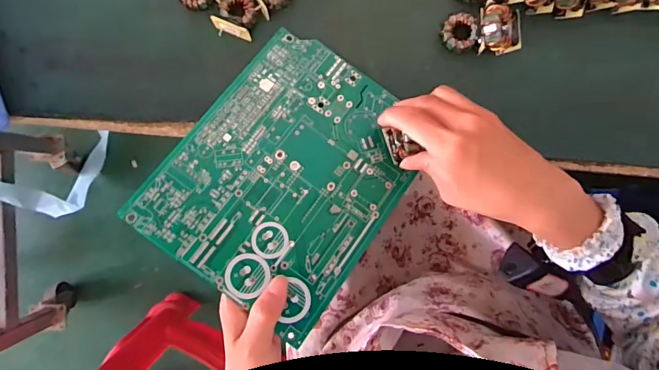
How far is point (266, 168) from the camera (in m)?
0.355
